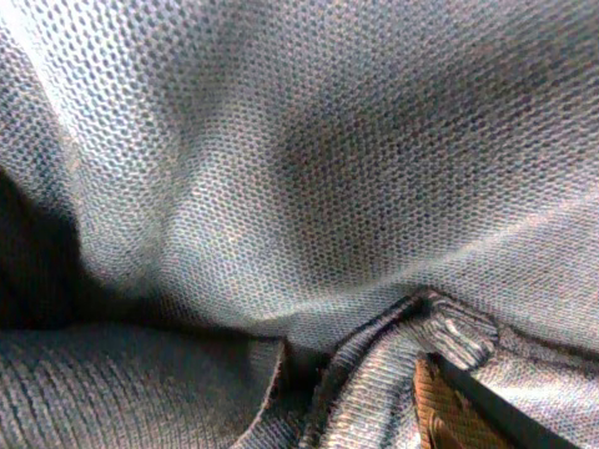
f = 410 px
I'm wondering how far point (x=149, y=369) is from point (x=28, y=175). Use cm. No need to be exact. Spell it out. Four centimetres.
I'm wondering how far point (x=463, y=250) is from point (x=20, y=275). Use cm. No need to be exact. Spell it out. Nine centimetres.
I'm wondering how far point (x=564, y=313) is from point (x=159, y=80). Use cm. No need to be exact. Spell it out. Eleven centimetres.
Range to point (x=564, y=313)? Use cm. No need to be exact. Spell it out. Eleven centimetres.
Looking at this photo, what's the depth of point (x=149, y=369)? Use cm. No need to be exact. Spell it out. Eight centimetres.
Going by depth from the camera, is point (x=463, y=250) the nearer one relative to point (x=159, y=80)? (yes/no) No.
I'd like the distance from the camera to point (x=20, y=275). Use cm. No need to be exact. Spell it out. Eight centimetres.
